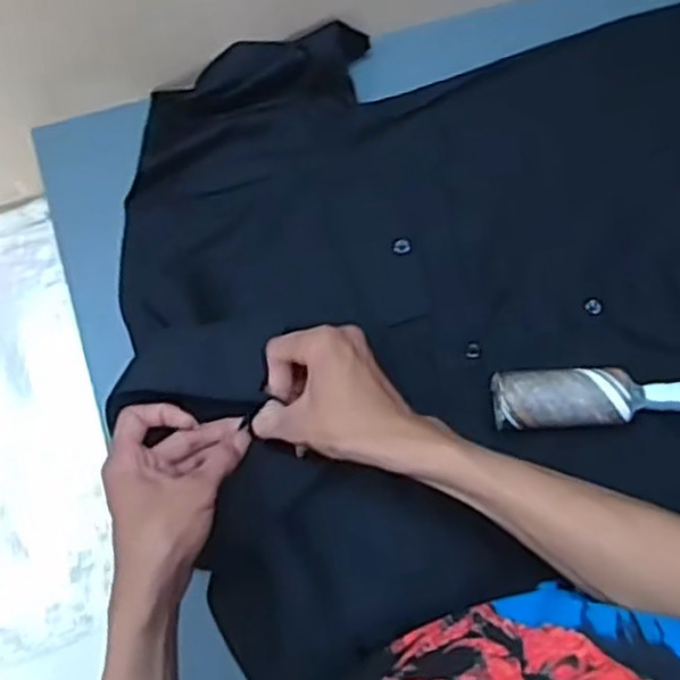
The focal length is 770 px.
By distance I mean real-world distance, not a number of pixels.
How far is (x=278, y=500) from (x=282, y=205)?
247 millimetres

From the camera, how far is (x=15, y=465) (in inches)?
32.48

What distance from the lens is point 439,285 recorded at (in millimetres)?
651

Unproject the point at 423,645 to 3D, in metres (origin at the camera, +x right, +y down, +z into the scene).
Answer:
(0.054, 0.188, 0.479)

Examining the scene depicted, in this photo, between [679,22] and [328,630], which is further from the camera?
[679,22]

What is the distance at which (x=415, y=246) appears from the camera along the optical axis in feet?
2.16

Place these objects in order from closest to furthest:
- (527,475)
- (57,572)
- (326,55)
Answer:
(527,475) → (326,55) → (57,572)

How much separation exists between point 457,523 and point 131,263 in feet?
1.11

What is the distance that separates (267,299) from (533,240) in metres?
0.23

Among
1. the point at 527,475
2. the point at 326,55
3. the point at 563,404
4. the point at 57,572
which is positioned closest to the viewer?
the point at 527,475

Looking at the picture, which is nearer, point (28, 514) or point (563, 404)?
point (563, 404)

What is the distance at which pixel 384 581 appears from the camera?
59.7 cm

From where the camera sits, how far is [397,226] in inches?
26.13

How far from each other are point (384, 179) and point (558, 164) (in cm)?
15.8

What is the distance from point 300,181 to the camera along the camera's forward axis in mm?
671

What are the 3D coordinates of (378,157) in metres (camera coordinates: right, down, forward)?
(0.035, -0.160, 0.669)

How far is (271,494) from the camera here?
0.61 m

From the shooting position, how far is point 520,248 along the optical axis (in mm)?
654

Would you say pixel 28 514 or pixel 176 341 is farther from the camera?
pixel 28 514

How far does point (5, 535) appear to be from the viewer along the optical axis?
32.05 inches

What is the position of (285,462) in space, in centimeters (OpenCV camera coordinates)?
(-3.9, 9.3, 61.2)

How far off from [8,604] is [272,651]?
1.035 ft

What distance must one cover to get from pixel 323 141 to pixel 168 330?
0.21 metres
